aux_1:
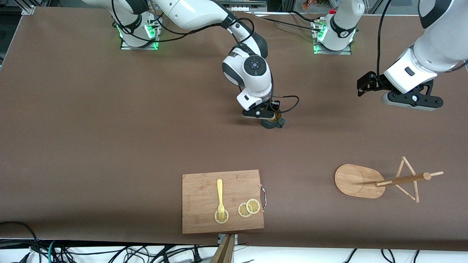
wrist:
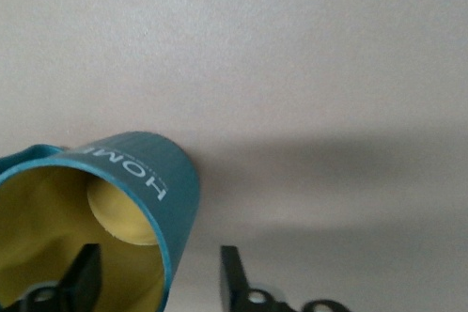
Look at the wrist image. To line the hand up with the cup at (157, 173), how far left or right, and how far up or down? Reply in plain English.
That's 0.3 centimetres to the left and 4.0 centimetres up.
